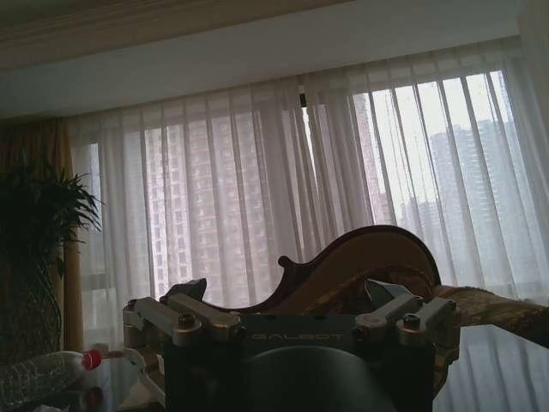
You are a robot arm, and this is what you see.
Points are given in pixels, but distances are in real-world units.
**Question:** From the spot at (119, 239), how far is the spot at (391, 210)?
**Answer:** roughly 2.09 meters

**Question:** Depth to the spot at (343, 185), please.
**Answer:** roughly 2.50 meters

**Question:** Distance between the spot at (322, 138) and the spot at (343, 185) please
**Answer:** roughly 0.40 meters

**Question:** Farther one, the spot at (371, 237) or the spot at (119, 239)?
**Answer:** the spot at (119, 239)

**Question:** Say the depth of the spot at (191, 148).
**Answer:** roughly 2.66 meters

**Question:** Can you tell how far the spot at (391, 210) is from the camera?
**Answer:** roughly 2.43 meters

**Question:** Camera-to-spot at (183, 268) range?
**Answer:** roughly 2.53 meters

